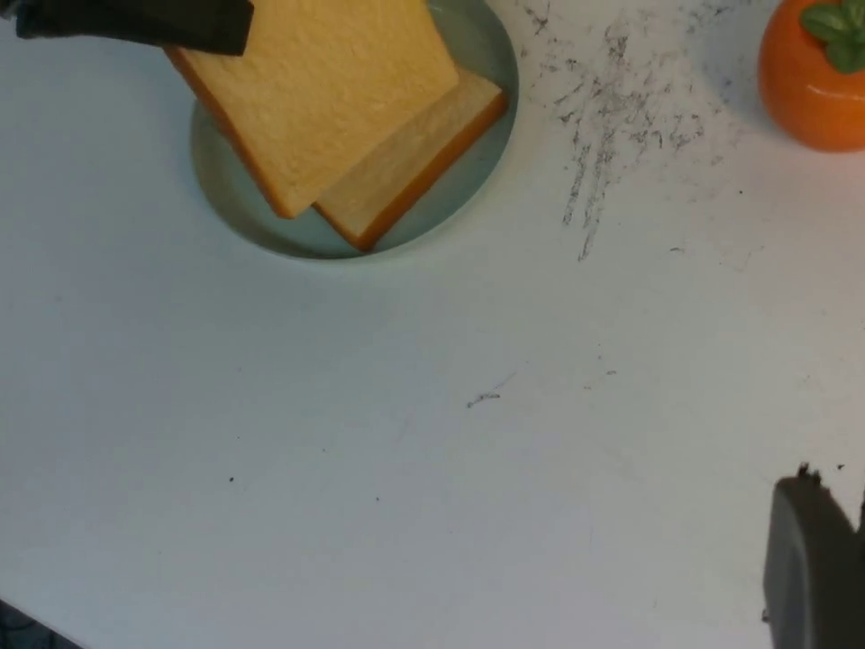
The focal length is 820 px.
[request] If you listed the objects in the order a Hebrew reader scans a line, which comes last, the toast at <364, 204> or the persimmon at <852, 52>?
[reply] The toast
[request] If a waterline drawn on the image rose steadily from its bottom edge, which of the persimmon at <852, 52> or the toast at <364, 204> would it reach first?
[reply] The toast
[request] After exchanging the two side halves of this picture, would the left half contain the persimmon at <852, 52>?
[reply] Yes
